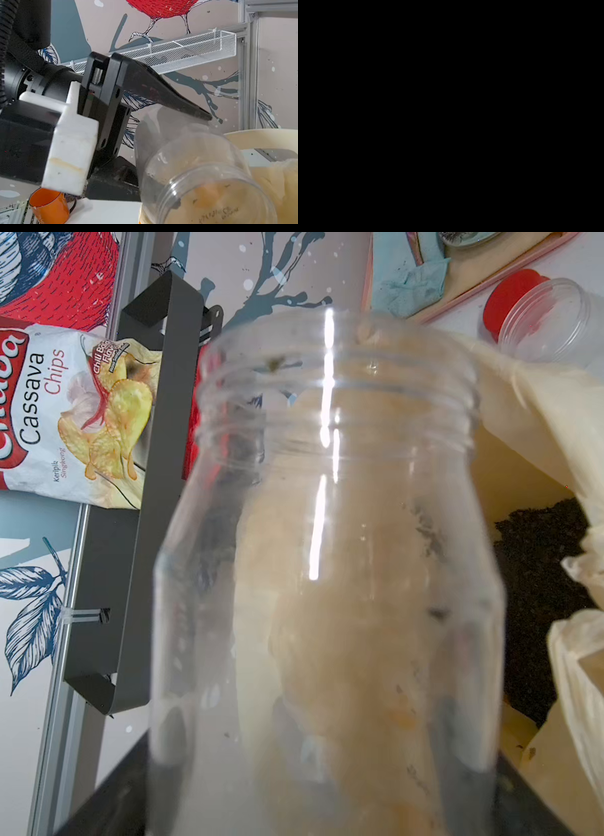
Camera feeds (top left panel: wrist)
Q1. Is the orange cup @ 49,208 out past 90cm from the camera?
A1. No.

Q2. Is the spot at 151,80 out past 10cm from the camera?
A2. Yes.

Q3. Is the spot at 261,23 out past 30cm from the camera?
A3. Yes.

